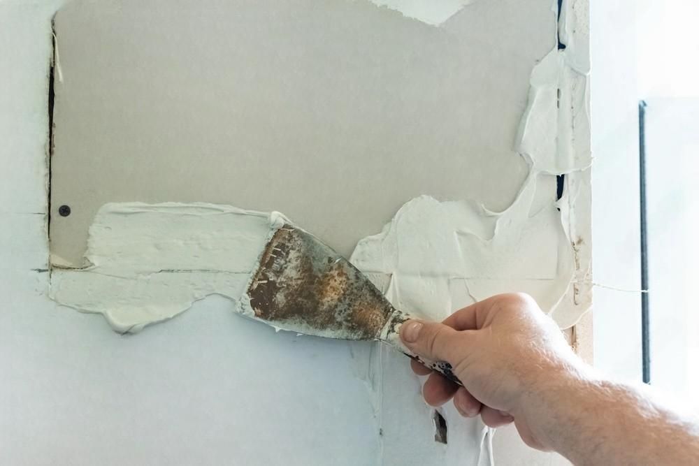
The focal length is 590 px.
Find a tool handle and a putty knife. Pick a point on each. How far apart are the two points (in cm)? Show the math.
Tool handle: pixel (398, 345), depth ≈ 43.1 cm
Putty knife: pixel (323, 295), depth ≈ 43.3 cm
Difference across the image ≈ 6.6 cm
Depth difference = 43.3 − 43.1 = 0.2 cm
Distance = √(difference across the image² + depth difference²) = √(6.6² + 0.2²) = 6.6 cm
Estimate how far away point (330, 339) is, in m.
0.439
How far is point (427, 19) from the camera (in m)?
0.463
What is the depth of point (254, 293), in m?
0.421
